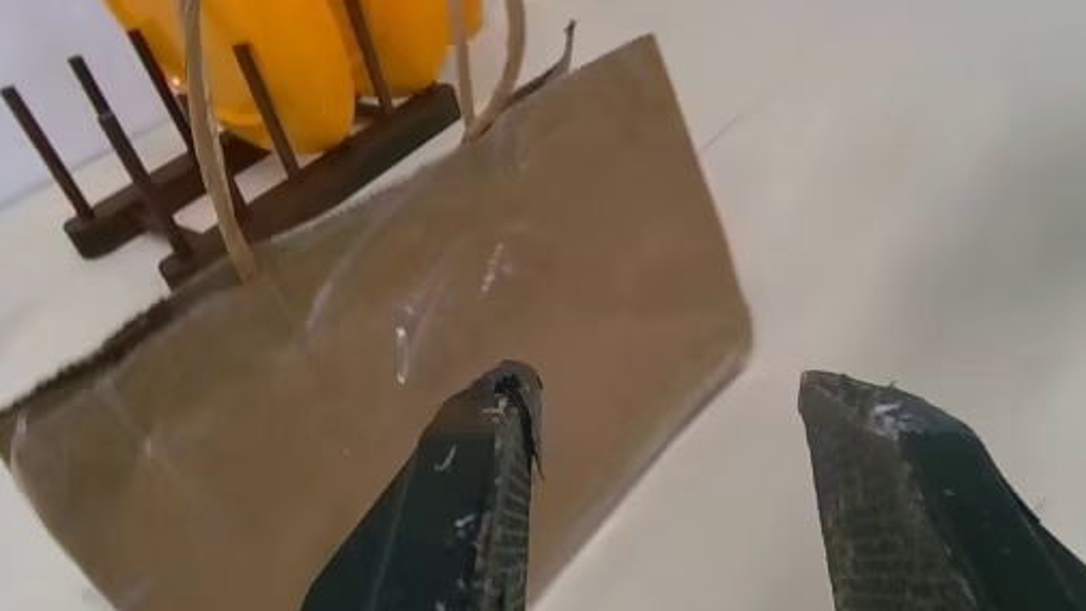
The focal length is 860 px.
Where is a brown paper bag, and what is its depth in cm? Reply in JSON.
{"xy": [203, 459], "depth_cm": 18.4}
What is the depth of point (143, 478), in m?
0.176
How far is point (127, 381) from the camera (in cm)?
17.3
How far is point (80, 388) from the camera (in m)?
0.168
